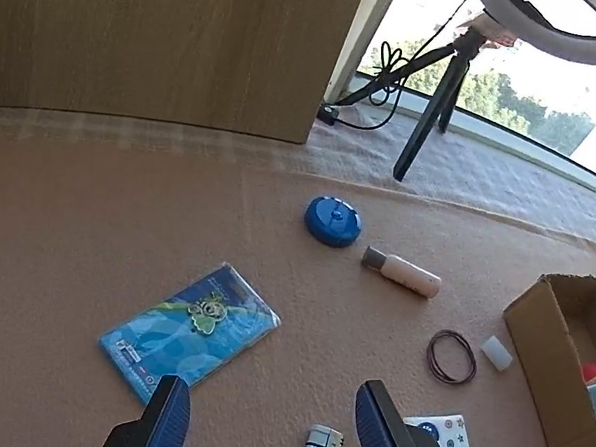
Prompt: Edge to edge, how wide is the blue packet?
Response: 5.6 cm

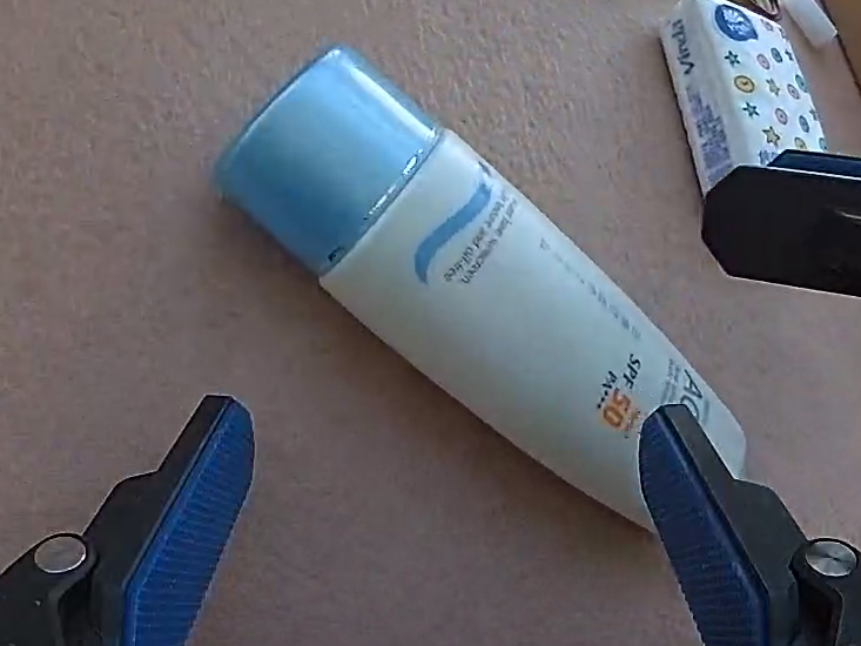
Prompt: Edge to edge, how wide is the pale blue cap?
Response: 3.9 cm

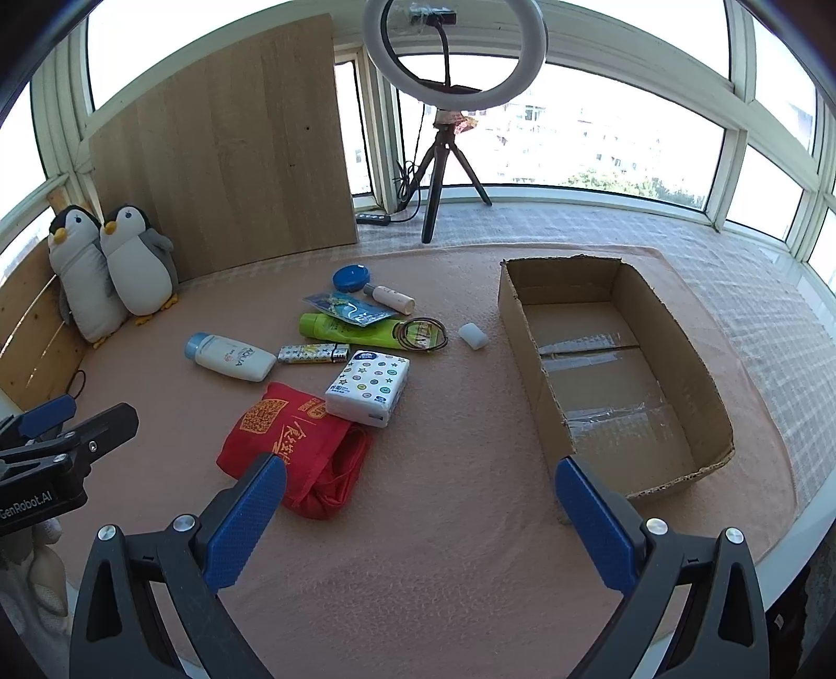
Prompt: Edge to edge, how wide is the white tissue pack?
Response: 5.5 cm

